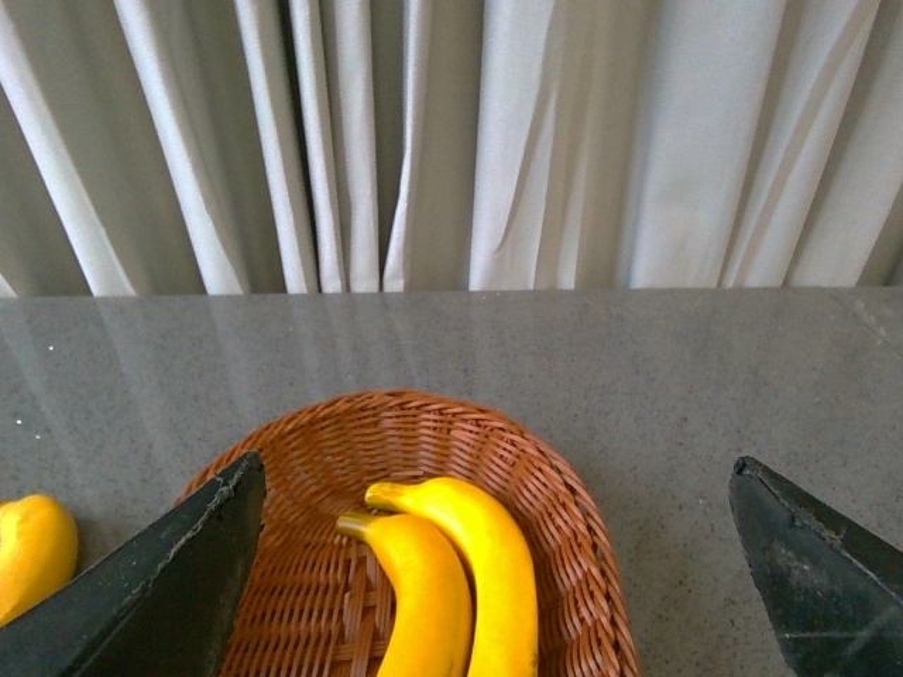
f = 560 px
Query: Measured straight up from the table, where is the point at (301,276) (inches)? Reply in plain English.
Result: It's 0.8 in up.
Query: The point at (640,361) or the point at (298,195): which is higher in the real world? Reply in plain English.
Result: It's the point at (298,195).
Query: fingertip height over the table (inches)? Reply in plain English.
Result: I'd estimate 9.1 in.
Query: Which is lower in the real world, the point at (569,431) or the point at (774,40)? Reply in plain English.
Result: The point at (569,431) is lower.
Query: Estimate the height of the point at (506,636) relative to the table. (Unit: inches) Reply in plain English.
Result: It's 2.0 in up.
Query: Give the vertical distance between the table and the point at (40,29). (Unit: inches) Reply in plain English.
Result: It's 10.7 in up.
